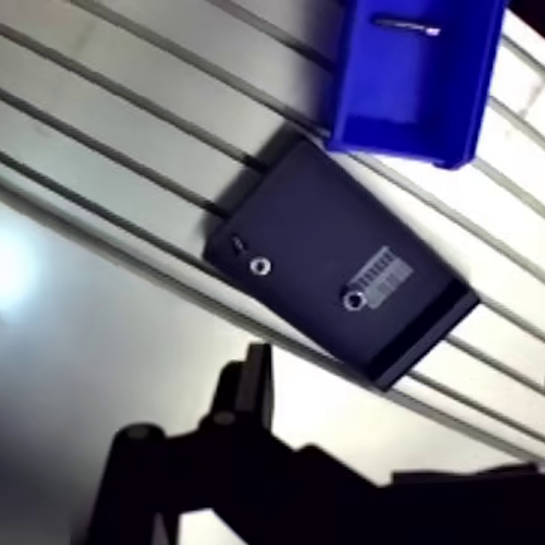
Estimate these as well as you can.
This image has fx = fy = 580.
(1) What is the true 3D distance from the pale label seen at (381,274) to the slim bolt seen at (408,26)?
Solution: 211 millimeters
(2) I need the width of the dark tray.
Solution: 129 millimeters
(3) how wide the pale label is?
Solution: 44 millimeters
